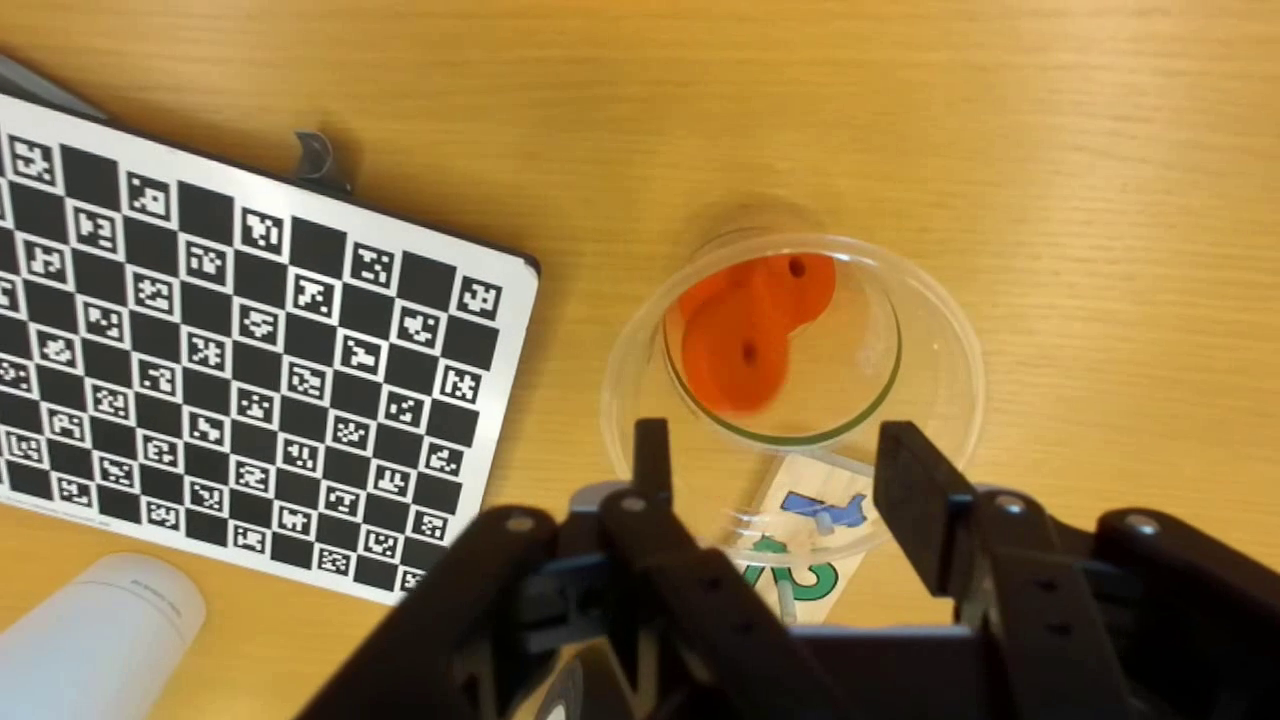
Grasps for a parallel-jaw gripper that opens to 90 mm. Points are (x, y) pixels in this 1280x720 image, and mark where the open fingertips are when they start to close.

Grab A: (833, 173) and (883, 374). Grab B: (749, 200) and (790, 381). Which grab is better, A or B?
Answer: B

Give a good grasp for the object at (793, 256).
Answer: [[729, 194], [784, 394]]

